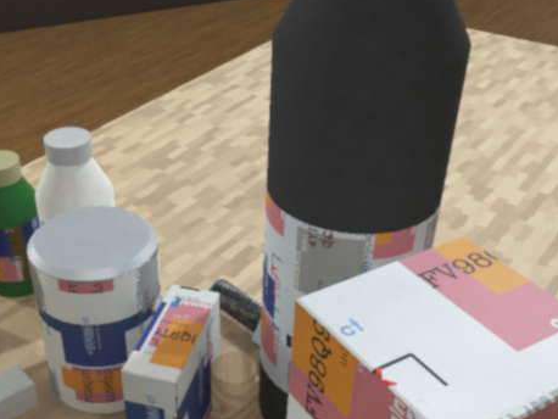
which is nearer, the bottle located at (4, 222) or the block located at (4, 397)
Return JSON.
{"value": "block"}

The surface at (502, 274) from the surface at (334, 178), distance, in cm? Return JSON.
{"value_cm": 10.9}

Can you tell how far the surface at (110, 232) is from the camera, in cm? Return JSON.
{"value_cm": 43.3}

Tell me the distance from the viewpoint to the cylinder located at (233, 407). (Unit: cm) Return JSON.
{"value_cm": 40.7}

